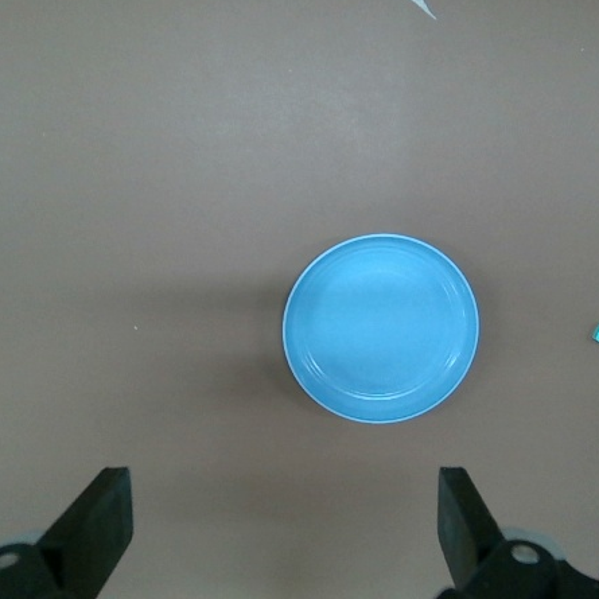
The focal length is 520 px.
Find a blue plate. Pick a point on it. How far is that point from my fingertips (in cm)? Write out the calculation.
Where the fingertips would meet: pixel (286, 479), depth ~ 16.4 cm
Blue plate: pixel (382, 319), depth ~ 53.8 cm
Ahead = object depth - fingertip depth = 53.8 - 16.4 = 37.4 cm
Right of the fingertips ~ 7.6 cm
Down from the fingertips ~ -2.3 cm
Straight-line distance = sqrt(ahead**2 + right**2 + down**2) = sqrt(37.4**2 + 7.6**2 + (-2.3)**2) = 38.2 cm
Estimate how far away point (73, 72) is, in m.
0.496
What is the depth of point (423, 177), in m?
0.522
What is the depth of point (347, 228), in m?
0.529
